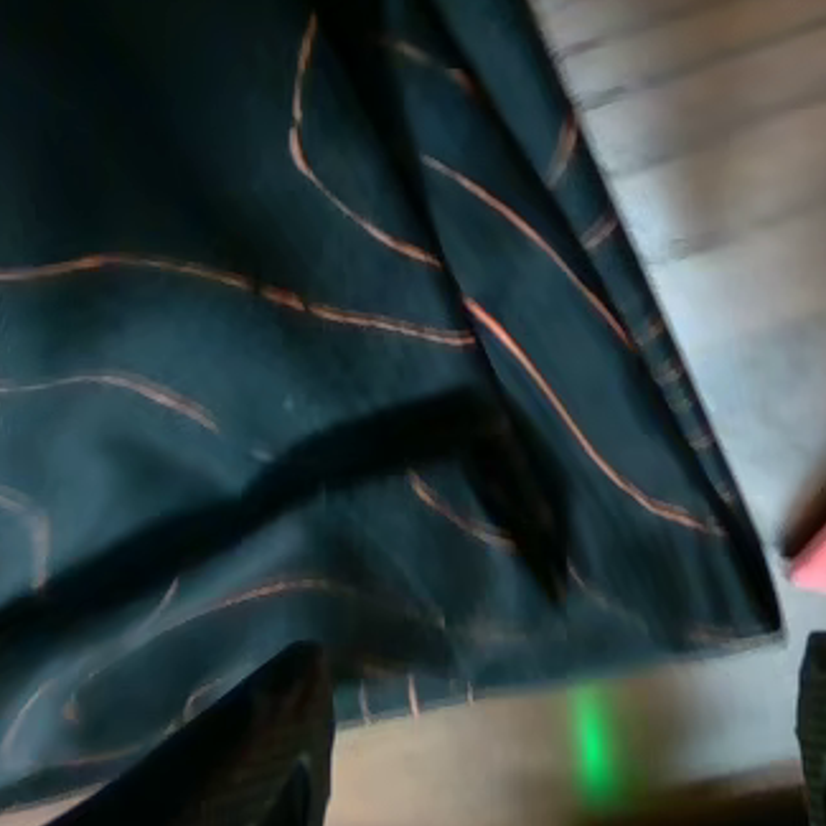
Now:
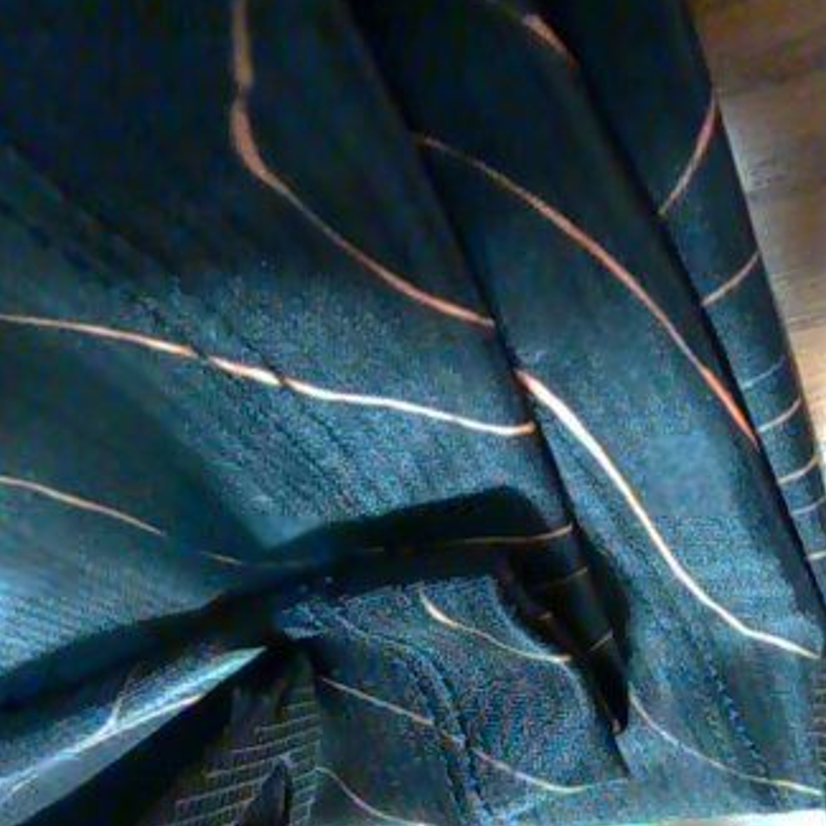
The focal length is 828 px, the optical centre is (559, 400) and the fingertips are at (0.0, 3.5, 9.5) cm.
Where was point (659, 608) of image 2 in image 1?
[583, 488]
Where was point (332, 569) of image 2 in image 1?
[338, 459]
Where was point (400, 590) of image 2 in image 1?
[390, 470]
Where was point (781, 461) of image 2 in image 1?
[657, 367]
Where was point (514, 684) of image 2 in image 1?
[478, 560]
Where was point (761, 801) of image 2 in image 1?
[679, 652]
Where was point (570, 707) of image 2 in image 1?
[522, 579]
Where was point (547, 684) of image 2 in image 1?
[503, 561]
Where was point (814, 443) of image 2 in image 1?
[680, 353]
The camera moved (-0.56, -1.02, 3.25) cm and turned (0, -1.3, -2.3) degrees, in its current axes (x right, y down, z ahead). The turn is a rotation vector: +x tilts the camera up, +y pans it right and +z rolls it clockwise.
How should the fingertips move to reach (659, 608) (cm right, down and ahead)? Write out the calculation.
Match in image 1: (583, 488)
Lens distortion: small
Without the rotation = (583, 488) rotated by (0, 1.3, 2.3) degrees = (598, 489)
Parallax in y = 489 − 608 = -119 px
Pixels from centre = 489 − 400 = 89 px
Depth = (focal length × move down − pixels from centre × move ahead) ÷ parallax = (828 × (-1.02) − 89 × 3.25) ÷ (-119) = (-844.56 − 289.25) ÷ (-119) = -1133.81 ÷ (-119) = 9.5 cm
Right of the camera = (x − centre x) × depth ÷ focal length = (659 − 559) × 9.5 ÷ 828 = 1.1 cm
Down from the camera = (y − centre y) × depth ÷ focal length = (608 − 400) × 9.5 ÷ 828 = 2.4 cm
From the fingertips = (right, down, depth) − fingertips = (1.1, 2.4, 9.5) − (0.0, 3.5, 9.5) = (1.1, -1.1, 0.0) cm
Is that point where the fingertips would close? yes
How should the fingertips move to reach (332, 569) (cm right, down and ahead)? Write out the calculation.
Match in image 1: (338, 459)
Lens distortion: small
Without the rotation = (338, 459) rotated by (0, 1.3, 2.3) degrees = (356, 450)
Parallax in y = 450 − 569 = -119 px
Pixels from centre = 450 − 400 = 50 px
Depth = (focal length × move down − pixels from centre × move ahead) ÷ parallax = (828 × (-1.02) − 50 × 3.25) ÷ (-119) = (-844.56 − 162.5) ÷ (-119) = -1007.06 ÷ (-119) = 8.5 cm
Right of the camera = (x − centre x) × depth ÷ focal length = (332 − 559) × 8.5 ÷ 828 = -2.3 cm
Down from the camera = (y − centre y) × depth ÷ focal length = (569 − 400) × 8.5 ÷ 828 = 1.7 cm
From the fingertips = (right, down, depth) − fingertips = (-2.3, 1.7, 8.5) − (0.0, 3.5, 9.5) = (-2.3, -1.8, -1.0) cm
Is that point where the fingertips would close? no
